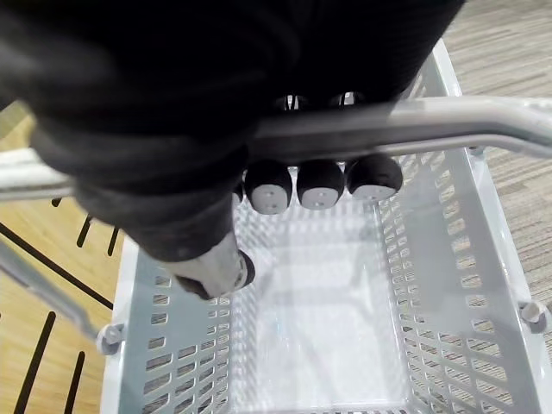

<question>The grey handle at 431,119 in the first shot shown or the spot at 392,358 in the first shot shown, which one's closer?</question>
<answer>grey handle at 431,119 in the first shot shown</answer>
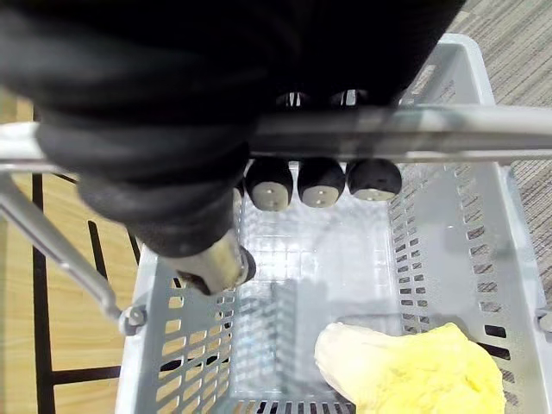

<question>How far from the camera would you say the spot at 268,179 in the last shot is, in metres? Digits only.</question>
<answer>0.09</answer>
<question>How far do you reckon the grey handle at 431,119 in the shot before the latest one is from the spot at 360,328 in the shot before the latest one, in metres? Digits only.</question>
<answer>0.31</answer>
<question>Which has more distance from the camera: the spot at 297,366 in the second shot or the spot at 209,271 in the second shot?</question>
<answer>spot at 297,366 in the second shot</answer>
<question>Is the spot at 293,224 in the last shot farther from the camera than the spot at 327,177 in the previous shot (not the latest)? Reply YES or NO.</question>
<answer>YES</answer>
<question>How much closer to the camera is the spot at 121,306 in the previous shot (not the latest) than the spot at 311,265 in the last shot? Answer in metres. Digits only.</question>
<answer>0.20</answer>
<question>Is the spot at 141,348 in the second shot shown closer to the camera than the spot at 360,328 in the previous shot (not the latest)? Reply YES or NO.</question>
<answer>YES</answer>
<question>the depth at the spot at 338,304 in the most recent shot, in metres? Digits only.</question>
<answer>0.35</answer>
